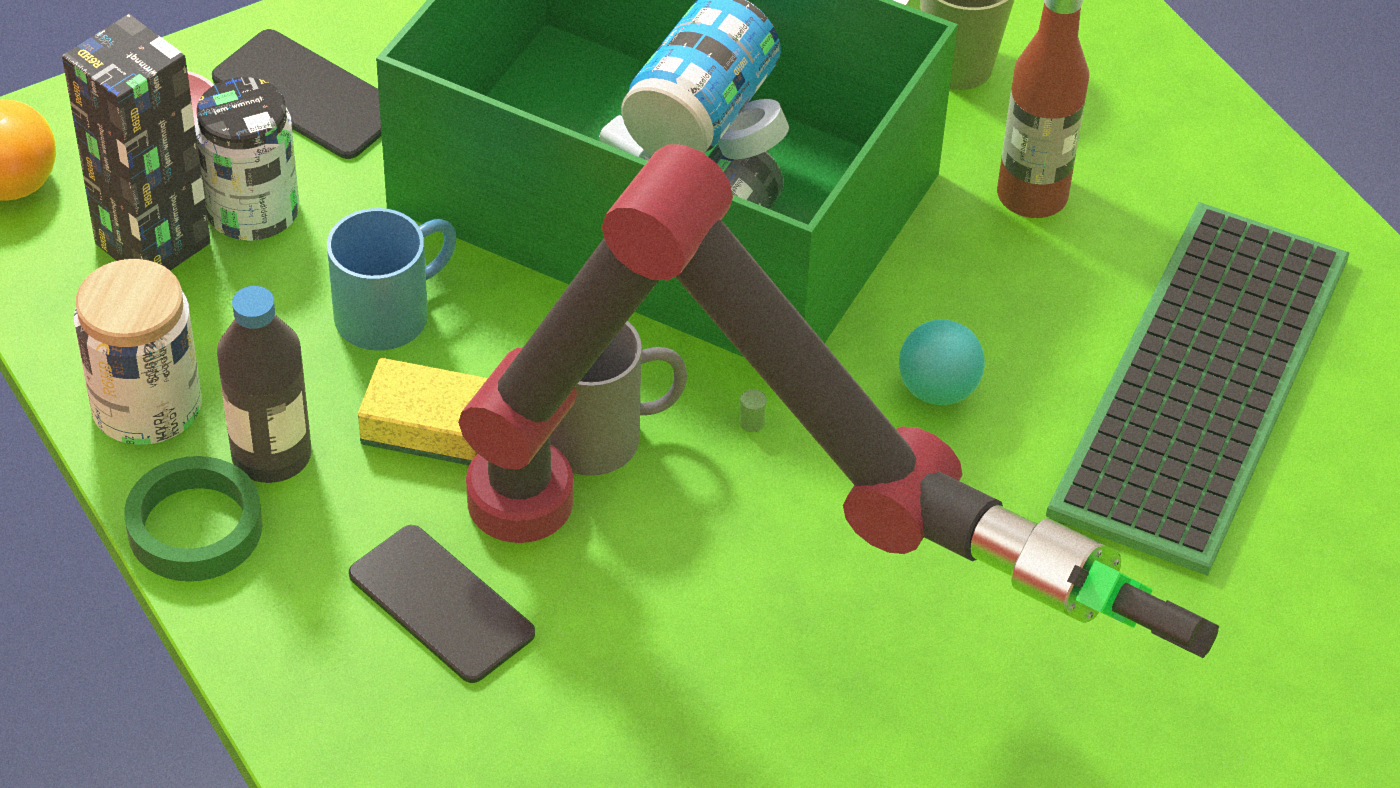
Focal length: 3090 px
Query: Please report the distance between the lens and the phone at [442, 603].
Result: 2.27 m
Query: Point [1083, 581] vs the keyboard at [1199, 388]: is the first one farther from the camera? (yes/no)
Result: No
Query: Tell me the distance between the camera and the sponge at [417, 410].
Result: 2.35 m
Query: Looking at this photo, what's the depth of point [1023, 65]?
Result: 2.45 m
